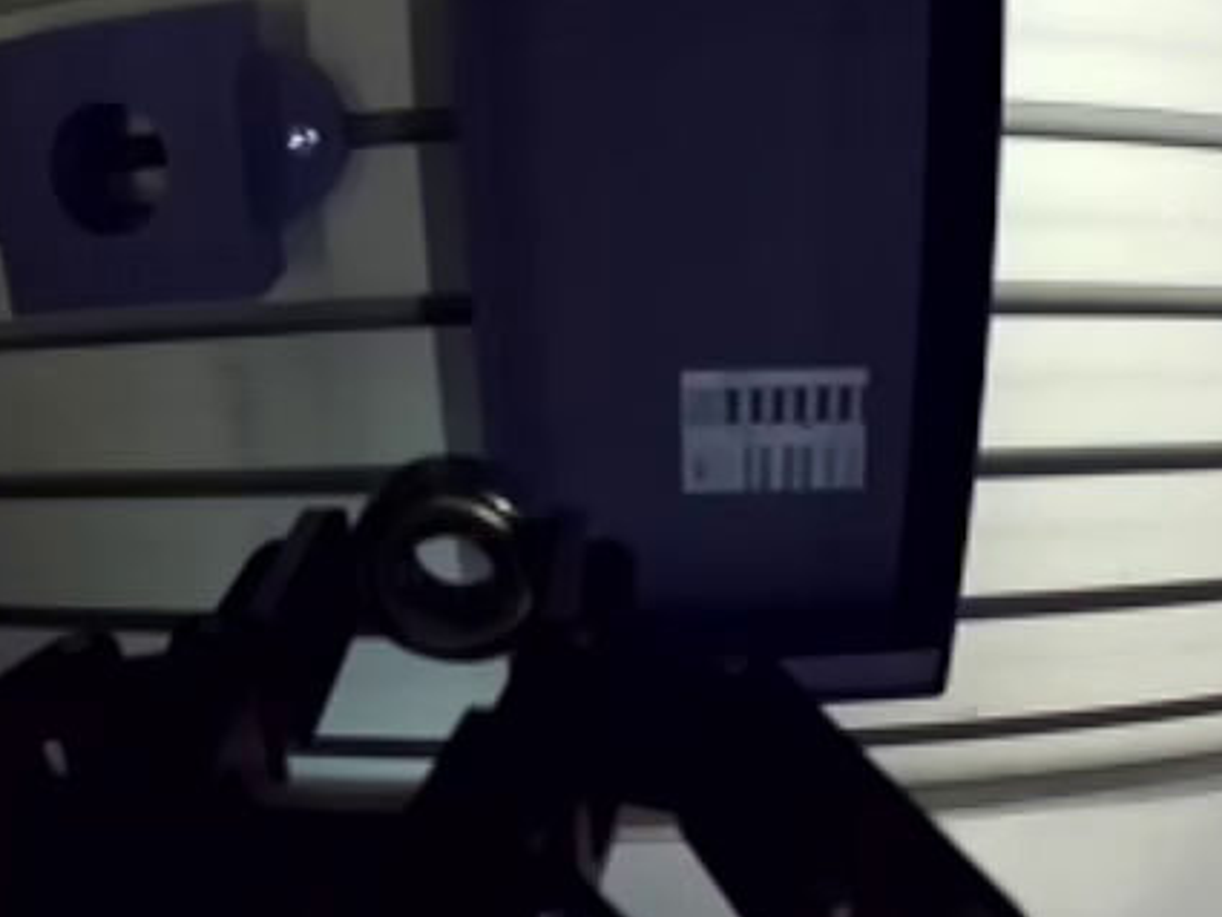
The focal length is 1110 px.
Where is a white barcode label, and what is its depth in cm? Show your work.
Pixel: (772, 418)
Edges: (682, 431), (866, 431)
Apparent size = 866 - 682 = 184 px
True size ≈ 5.0 cm
Distance = focal length * true size / apparent size = 1110 * 5.0 / 184 = 30.2 cm
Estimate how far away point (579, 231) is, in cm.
27.5
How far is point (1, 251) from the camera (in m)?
0.253
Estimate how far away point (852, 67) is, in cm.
25.7
